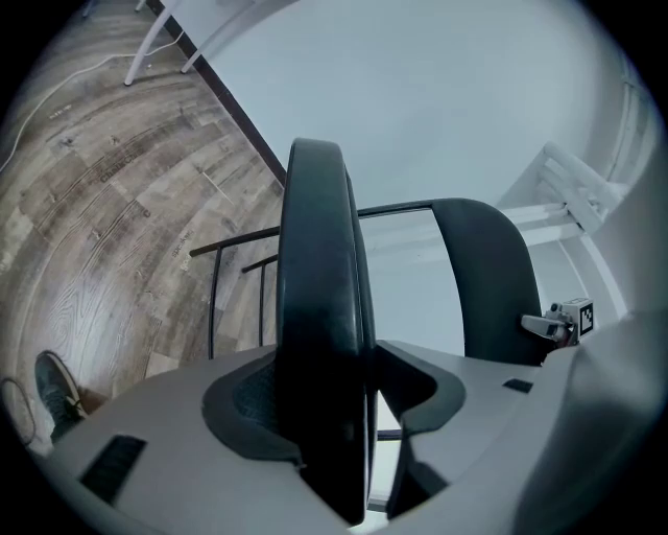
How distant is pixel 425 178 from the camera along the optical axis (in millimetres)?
931

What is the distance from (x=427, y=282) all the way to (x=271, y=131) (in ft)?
4.326

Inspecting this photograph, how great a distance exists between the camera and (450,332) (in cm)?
72.4

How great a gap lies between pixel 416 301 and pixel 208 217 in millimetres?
1148

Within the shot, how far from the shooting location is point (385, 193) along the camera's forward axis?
1.078 m

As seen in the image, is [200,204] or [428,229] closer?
[200,204]

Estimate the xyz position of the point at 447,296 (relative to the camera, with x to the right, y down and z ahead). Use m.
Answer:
(0.651, 0.168, 0.793)

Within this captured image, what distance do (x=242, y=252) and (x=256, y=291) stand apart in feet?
0.671

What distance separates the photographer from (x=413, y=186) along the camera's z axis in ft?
3.281

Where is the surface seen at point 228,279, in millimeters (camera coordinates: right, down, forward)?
(-468, 54, 612)

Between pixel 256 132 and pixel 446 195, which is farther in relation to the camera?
pixel 446 195

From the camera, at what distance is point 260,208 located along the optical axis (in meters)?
0.851

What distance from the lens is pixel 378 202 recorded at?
1144 mm

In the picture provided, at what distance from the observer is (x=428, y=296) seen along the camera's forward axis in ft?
2.734

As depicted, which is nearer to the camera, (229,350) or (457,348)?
(229,350)

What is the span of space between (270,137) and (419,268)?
1224mm

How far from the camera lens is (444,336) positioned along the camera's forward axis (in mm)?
731

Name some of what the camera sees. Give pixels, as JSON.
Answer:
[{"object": "seat", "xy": [318, 313]}]
